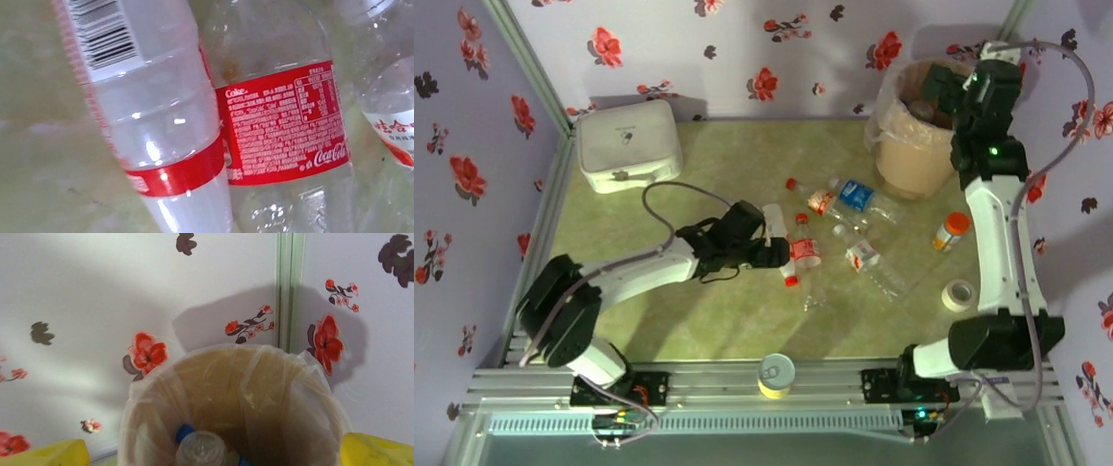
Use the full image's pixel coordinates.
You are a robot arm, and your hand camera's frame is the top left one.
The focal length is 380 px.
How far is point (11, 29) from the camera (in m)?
0.165
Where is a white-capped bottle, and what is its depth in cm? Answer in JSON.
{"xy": [412, 104], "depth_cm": 21.6}
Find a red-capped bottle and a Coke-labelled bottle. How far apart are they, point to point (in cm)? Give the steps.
Red-capped bottle: at (152, 113), depth: about 14.1 cm
Coke-labelled bottle: at (282, 128), depth: about 15.6 cm
Difference across the image: about 5.3 cm
Depth difference = 15.6 - 14.1 = 1.5 cm
Distance = sqrt(difference across the image^2 + depth difference^2) = sqrt(5.3^2 + 1.5^2) = 5.5 cm
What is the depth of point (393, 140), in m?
0.242
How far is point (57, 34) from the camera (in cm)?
17.3
